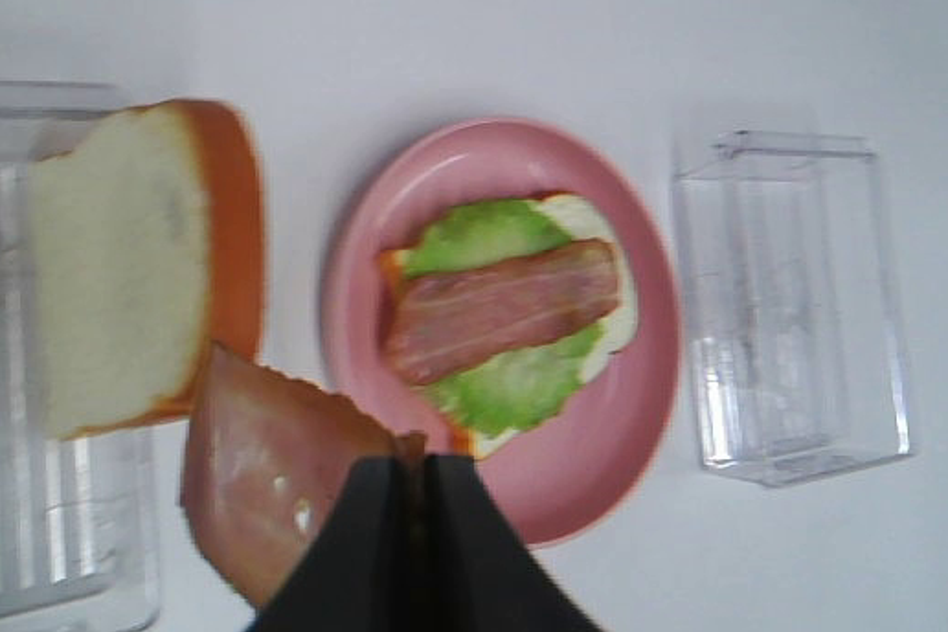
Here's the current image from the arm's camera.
The bacon strip @ 456,318 measures four centimetres across.
In camera coordinates, the plate has a depth of forty-six centimetres.
Between the slice @ 146,217 and the bacon strip @ 456,318, the more distant from the lens is the bacon strip.
